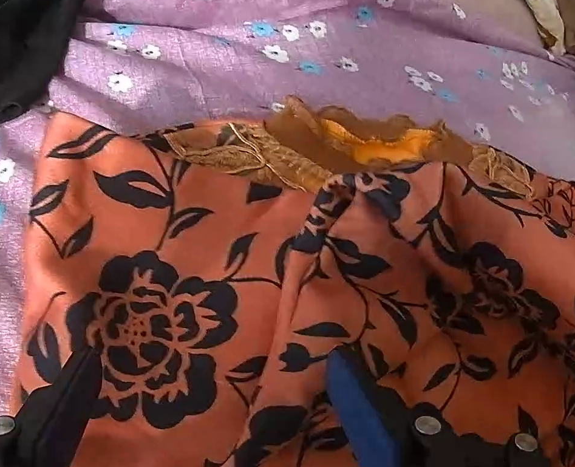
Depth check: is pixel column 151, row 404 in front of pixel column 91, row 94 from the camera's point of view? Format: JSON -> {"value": true}
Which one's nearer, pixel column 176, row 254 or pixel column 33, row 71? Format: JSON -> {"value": "pixel column 176, row 254"}
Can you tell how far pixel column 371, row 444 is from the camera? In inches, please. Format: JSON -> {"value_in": 3.1}
